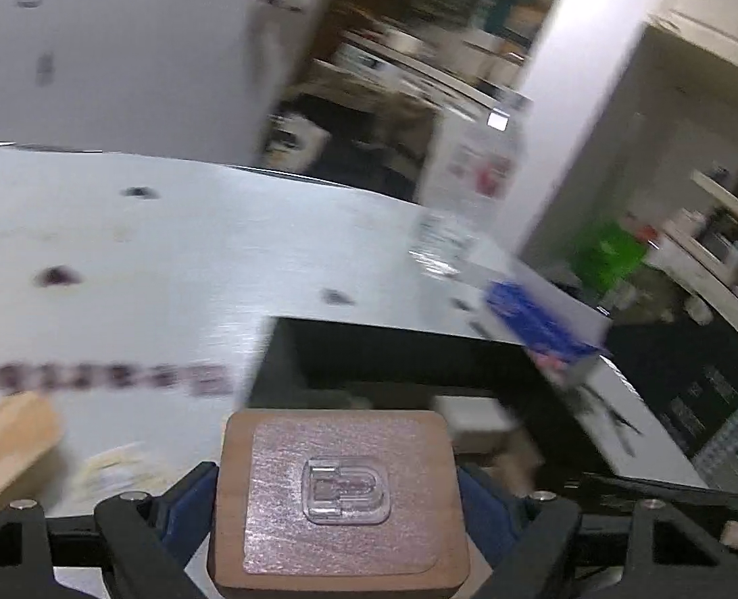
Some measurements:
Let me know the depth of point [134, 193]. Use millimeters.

Somewhere near 444 millimeters.

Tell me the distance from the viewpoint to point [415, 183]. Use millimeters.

1352 millimeters from the camera.

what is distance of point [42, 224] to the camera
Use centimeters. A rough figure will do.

Approximately 35 centimeters.

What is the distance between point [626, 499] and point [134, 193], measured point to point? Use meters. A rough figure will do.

Straight line: 0.48 meters.

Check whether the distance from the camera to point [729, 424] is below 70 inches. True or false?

true

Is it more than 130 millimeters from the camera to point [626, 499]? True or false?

true

